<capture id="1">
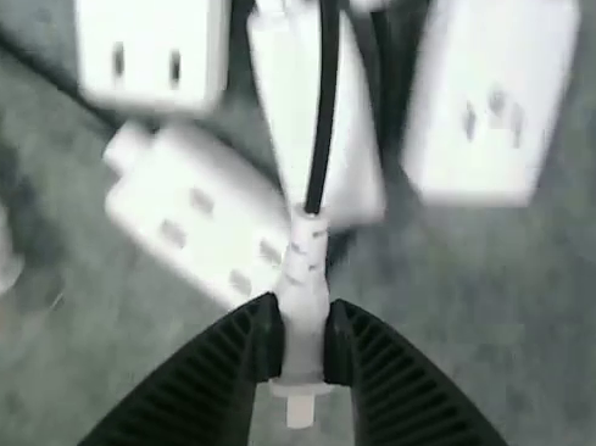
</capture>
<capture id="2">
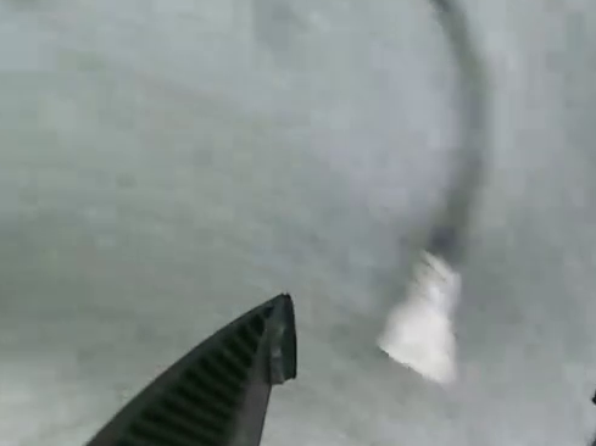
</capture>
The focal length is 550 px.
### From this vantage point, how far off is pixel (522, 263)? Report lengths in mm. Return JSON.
{"result_mm": 206}

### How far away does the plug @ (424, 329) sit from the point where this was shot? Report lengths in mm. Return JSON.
{"result_mm": 217}

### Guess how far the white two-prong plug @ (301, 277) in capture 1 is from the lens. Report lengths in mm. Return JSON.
{"result_mm": 123}

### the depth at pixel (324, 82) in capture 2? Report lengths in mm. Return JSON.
{"result_mm": 174}

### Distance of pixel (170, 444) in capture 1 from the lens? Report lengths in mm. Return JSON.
{"result_mm": 86}

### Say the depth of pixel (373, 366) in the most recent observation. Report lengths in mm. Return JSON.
{"result_mm": 224}

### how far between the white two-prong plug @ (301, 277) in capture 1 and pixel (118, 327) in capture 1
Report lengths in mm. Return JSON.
{"result_mm": 83}

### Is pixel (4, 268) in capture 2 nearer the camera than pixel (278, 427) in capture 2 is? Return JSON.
{"result": true}

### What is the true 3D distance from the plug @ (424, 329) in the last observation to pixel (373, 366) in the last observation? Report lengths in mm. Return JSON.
{"result_mm": 26}

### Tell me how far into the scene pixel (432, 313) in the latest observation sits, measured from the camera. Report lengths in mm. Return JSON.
{"result_mm": 214}

